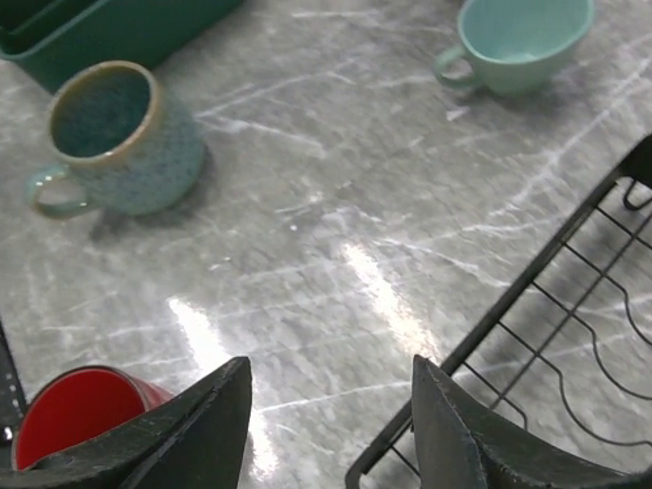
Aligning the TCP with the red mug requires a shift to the left.
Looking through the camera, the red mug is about 0.331 m away.
